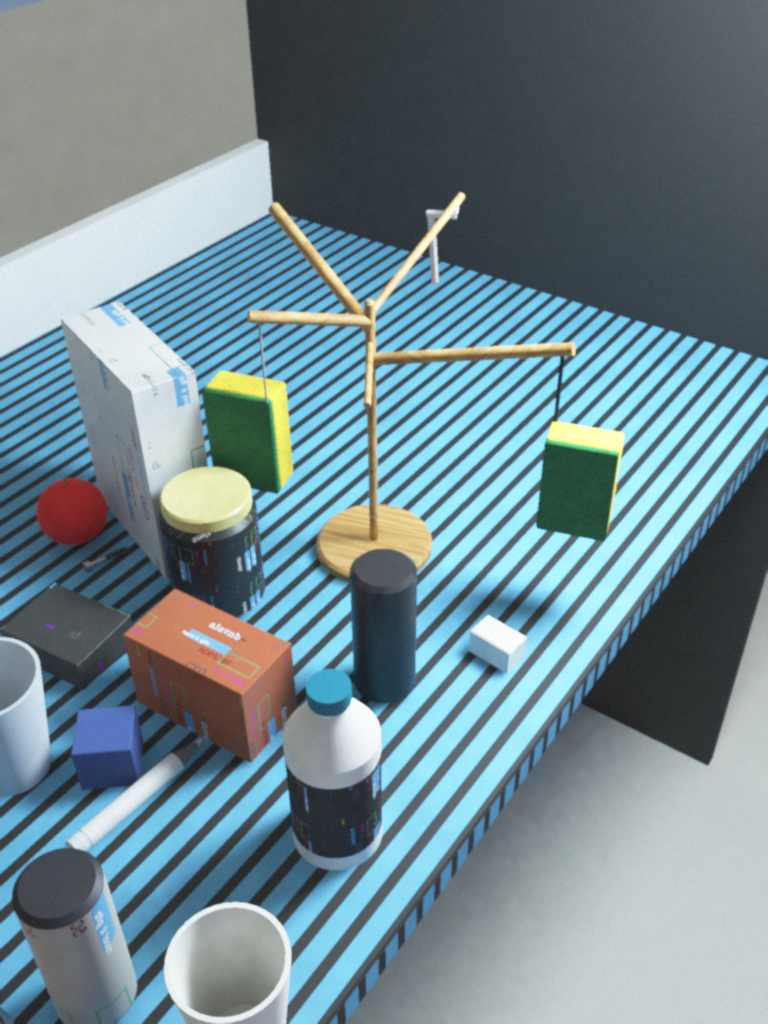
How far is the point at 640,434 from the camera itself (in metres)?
1.208

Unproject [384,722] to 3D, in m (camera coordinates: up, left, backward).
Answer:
(-0.175, 0.000, -0.892)

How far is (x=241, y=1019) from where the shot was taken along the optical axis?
598 millimetres

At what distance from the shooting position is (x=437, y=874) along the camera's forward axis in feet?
2.568

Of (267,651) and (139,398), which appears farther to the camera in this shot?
(139,398)

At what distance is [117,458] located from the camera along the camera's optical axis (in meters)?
1.011

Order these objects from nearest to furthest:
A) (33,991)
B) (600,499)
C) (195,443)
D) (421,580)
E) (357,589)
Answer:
(33,991)
(357,589)
(600,499)
(195,443)
(421,580)

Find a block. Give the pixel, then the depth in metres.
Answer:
[107,747], 0.819 metres

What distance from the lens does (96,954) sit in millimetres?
645

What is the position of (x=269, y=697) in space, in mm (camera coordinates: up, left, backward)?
(-146, 90, -849)

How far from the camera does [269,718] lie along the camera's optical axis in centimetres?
86.1

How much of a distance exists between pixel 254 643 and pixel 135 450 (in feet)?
0.726

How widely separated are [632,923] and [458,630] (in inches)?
32.15

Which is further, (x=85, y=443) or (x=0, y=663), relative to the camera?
(x=85, y=443)

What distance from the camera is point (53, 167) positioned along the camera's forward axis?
380.2 cm

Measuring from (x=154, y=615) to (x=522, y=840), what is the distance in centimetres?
98.5

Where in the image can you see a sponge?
(249,429)

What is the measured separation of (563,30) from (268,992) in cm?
107.9

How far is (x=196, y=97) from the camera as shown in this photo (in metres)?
4.364
